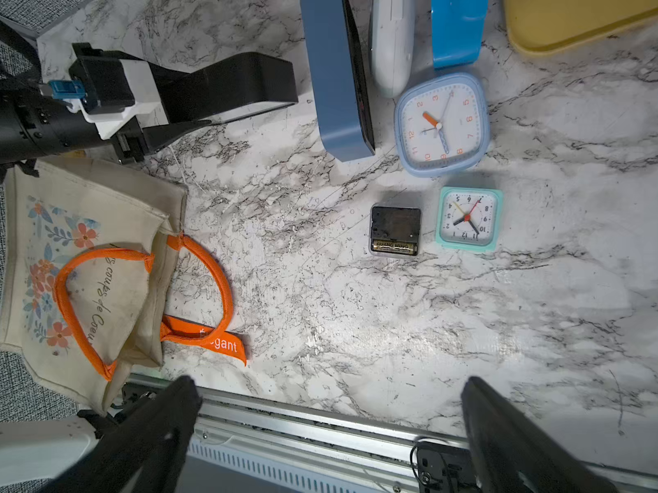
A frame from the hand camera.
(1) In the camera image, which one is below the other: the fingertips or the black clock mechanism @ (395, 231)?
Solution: The fingertips.
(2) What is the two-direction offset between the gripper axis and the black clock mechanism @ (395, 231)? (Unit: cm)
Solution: 7.3 cm right; 5.0 cm down.
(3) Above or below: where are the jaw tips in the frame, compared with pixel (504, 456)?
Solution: Above.
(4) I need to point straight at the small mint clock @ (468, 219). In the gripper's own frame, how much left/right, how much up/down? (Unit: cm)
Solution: 14.6 cm right; 2.7 cm down.
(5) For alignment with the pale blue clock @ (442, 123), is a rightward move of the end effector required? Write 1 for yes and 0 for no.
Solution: 1
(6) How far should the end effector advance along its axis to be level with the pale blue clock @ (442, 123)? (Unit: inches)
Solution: 10.2 in.
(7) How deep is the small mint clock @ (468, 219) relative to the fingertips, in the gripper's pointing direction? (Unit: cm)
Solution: 21.5 cm.
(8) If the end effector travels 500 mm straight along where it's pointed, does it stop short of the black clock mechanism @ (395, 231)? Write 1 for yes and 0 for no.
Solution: 0
